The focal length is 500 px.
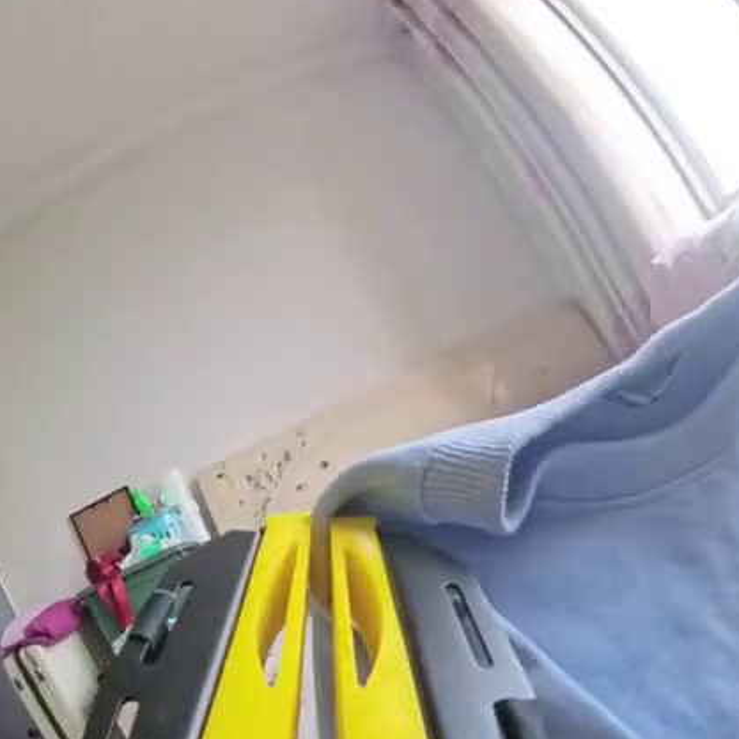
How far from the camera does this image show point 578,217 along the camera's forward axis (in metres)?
2.00

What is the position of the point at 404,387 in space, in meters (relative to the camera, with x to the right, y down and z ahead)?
(0.161, 0.077, 2.290)

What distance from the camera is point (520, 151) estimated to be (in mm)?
2140

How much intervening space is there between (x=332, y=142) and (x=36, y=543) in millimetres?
2515

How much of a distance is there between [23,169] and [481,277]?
7.991 ft

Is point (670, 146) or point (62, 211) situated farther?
point (62, 211)

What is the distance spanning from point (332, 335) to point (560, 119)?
1.35m

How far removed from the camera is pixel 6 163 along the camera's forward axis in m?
2.14

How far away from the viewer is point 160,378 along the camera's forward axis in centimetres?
223.9

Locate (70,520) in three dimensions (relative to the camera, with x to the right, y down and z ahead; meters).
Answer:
(-1.440, 0.657, 2.039)

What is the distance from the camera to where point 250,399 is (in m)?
2.24

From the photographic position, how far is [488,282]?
8.013 ft

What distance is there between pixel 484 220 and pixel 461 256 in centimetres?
24.0

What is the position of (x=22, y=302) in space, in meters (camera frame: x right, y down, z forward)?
(-1.804, -0.463, 2.287)

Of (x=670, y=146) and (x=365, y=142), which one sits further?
(x=365, y=142)

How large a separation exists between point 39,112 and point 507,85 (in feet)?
6.97

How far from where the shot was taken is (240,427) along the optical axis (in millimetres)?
2205

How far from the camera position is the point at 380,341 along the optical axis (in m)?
2.34

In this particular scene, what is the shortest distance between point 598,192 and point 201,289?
69.80 inches

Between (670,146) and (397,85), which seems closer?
(670,146)

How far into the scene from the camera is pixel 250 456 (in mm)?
2153
